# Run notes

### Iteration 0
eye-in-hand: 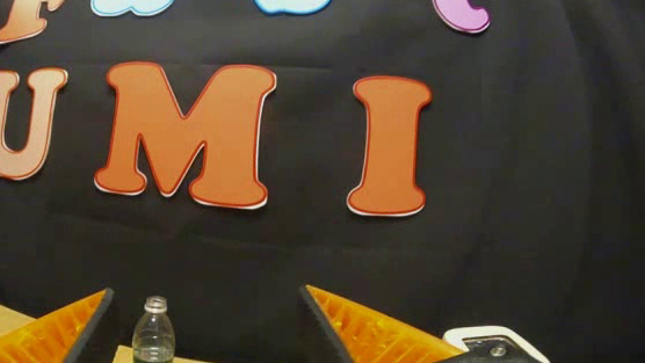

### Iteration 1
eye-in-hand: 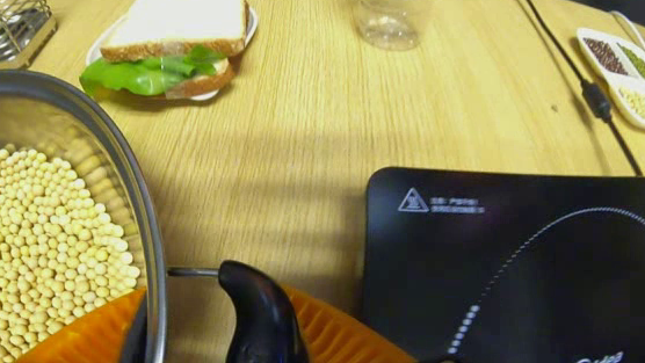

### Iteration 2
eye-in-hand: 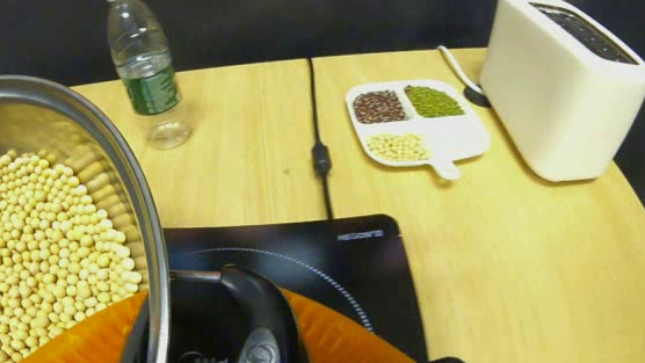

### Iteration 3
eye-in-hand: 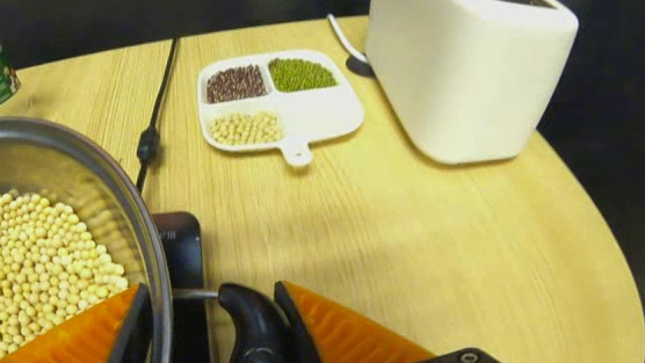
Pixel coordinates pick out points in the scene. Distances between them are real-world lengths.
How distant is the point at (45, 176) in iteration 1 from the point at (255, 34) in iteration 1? ~9.5in
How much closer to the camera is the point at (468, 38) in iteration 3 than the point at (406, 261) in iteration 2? 1.9in
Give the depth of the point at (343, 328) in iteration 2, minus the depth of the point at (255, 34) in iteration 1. -8.2in
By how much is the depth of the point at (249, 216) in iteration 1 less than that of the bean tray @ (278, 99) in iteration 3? 5.1in
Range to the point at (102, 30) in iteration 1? ~12.3in
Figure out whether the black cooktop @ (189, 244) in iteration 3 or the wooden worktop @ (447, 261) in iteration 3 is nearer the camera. the black cooktop
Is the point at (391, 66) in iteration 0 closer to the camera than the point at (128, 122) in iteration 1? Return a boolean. false
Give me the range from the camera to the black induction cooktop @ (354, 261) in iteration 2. ~10.7in
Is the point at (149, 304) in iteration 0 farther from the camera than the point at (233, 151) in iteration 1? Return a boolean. true
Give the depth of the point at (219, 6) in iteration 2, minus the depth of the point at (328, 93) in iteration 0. -6.5in
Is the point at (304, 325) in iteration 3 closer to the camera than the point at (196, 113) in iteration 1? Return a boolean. true
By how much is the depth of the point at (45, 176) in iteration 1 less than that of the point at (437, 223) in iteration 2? 6.7in
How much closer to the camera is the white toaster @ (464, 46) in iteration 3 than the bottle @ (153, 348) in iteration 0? 8.8in
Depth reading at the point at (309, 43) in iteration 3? ~18.1in
